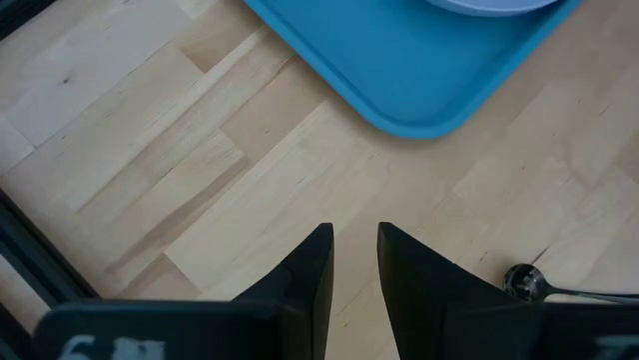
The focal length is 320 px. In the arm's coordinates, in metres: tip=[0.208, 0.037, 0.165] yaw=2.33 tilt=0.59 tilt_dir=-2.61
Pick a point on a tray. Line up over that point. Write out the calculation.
Tray: pixel (415, 60)
Going straight down, the gripper lands at: (305, 250)
Gap right in the image ≈ 0.101 m
Gap up in the image ≈ 0.176 m
Image right, in the arm's axes = (cos(yaw), sin(yaw)) = (cos(2.33), sin(2.33)) = (-0.688, 0.725)
Image up, in the arm's axes = (-sin(yaw), cos(yaw)) = (-0.725, -0.688)
Move = gap right × image right + gap up × image up = 0.101 × (-0.688, 0.725) + 0.176 × (-0.725, -0.688) = (-0.197, -0.048) m
Goal = tip + move = (0.208, 0.037) + (-0.197, -0.048) = (0.011, -0.011) m
Distance to move = √((-0.197)² + (-0.048)²) = 0.203 m
Lined up to begin with (within 0.02 m)? 0.203 ≥ 0.02, so no
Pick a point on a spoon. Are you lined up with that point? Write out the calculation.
Spoon: pixel (526, 286)
Going straight down, the gripper lands at: (305, 250)
Gap right in the image ≈ 0.180 m
Gap up in the image ≈ -0.030 m
Image right, in the arm's axes = (cos(yaw), sin(yaw)) = (cos(2.33), sin(2.33)) = (-0.688, 0.725)
Image up, in the arm's axes = (-sin(yaw), cos(yaw)) = (-0.725, -0.688)
Move = gap right × image right + gap up × image up = 0.180 × (-0.688, 0.725) + (-0.030) × (-0.725, -0.688) = (-0.102, 0.151) m
Goal = tip + move = (0.208, 0.037) + (-0.102, 0.151) = (0.106, 0.188) m
Distance to move = √((-0.102)² + 0.151²) = 0.182 m
Lined up (within 0.02 m)? 0.182 ≥ 0.02, so no
